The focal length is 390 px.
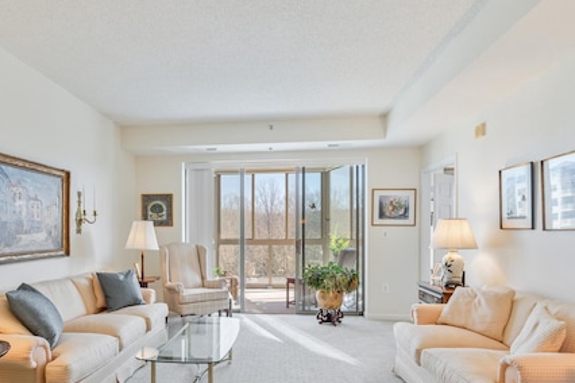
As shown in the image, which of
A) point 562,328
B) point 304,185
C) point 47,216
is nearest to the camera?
point 562,328

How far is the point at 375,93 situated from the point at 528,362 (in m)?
2.99

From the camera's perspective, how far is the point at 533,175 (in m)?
3.33

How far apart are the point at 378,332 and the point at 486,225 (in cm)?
184

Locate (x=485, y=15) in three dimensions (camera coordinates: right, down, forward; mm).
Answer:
(1195, -1073, 2725)

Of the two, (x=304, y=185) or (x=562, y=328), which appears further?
(x=304, y=185)

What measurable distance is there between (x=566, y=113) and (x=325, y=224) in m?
3.48

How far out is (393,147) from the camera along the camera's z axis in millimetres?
5873

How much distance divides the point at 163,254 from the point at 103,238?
79cm

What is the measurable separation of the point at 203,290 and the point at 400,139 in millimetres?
3208

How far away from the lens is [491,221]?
3.94 m

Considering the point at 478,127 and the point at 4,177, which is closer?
the point at 4,177

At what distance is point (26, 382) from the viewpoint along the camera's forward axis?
211cm

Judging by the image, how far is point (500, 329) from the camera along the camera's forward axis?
121 inches

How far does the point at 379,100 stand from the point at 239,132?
70.3 inches

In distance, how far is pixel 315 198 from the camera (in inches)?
239

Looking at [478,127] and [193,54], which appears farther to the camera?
[478,127]

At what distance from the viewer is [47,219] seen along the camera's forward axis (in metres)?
3.49

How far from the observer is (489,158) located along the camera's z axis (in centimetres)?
402

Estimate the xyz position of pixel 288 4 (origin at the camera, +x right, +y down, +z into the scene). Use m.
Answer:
(-0.01, -1.15, 2.58)

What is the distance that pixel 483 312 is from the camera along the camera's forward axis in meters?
3.19

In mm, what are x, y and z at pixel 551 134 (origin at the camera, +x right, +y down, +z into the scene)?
(1862, -392, 3152)

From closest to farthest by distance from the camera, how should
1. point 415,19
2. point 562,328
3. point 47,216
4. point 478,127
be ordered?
point 562,328 < point 415,19 < point 47,216 < point 478,127
